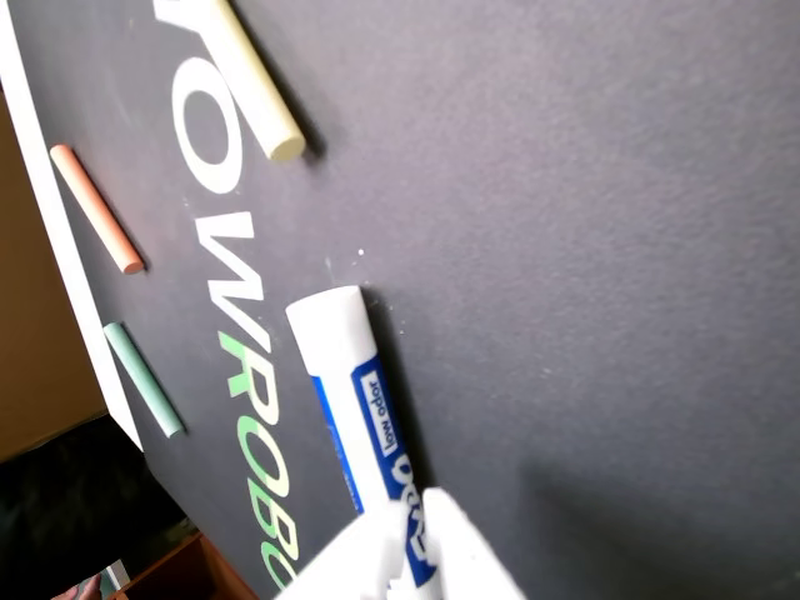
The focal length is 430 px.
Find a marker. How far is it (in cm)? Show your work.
Position in the image: (329, 321)
Opposite edges: (339, 458), (401, 439)
Apparent size = sqrt((401 - 339)^2 + (458 - 439)^2) = 65 px
Actual size ≈ 1.6 cm
Distance from the camera = focal length * actual size / apparent size = 430 * 1.6 / 65 = 10.6 cm
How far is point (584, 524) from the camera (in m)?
0.088
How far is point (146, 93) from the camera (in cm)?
14.7
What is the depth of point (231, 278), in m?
0.151
